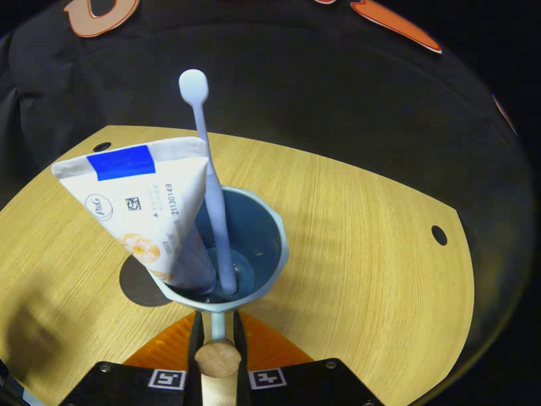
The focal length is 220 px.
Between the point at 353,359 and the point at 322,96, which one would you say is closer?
the point at 353,359

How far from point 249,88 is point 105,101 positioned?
14.95 inches

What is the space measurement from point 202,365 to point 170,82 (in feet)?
1.559

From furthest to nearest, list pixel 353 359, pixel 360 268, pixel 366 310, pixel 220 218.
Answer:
pixel 360 268 → pixel 366 310 → pixel 353 359 → pixel 220 218

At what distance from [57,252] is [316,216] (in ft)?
1.307

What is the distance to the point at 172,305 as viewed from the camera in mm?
184

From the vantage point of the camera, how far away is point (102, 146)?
37.4cm

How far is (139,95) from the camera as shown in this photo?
0.350 m

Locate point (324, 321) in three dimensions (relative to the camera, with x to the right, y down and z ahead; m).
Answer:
(0.072, 0.148, 0.203)

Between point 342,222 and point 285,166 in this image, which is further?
point 285,166

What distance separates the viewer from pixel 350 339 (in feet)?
0.621

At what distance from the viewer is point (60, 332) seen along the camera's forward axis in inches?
4.20

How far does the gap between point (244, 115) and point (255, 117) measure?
0.89 inches

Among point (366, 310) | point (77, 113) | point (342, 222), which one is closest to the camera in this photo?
point (366, 310)

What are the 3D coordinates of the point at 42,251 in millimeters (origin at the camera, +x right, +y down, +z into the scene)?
(-339, 77, 171)

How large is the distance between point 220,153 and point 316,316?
34.5 centimetres

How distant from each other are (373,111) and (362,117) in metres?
0.027

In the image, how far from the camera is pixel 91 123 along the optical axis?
42.0cm

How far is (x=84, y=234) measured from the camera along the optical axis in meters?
0.215

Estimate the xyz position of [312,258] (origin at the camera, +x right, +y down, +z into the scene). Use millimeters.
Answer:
(56, 77, 261)

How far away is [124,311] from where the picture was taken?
0.162m

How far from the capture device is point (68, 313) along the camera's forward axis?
131 mm
